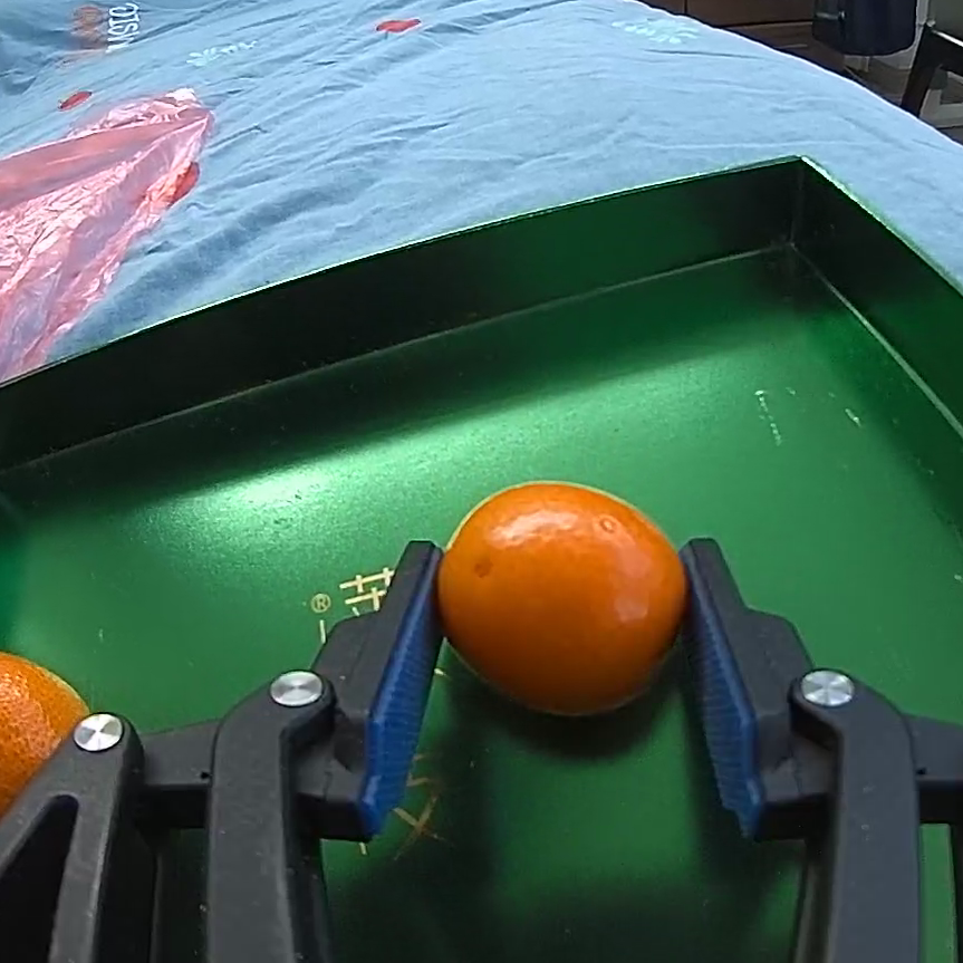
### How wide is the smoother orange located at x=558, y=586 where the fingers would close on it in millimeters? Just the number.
38

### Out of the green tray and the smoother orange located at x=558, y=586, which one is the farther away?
green tray

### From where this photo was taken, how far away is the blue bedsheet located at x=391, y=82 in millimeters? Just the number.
390

